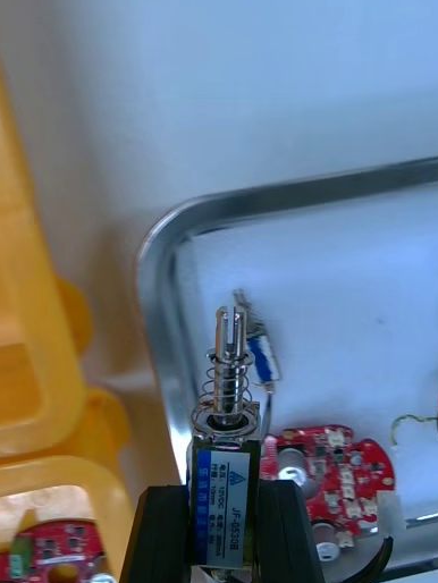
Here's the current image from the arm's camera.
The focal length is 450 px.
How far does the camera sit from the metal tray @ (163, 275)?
approx. 8.0 in

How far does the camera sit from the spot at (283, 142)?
approx. 8.3 in

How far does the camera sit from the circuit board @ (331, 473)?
approx. 10.4 in

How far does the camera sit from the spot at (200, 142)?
approx. 8.2 in

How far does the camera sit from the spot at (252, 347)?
approx. 9.0 in

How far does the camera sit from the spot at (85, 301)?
approx. 8.9 in

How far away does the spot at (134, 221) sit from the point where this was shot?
approx. 8.5 in

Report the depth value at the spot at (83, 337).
approx. 8.8 in

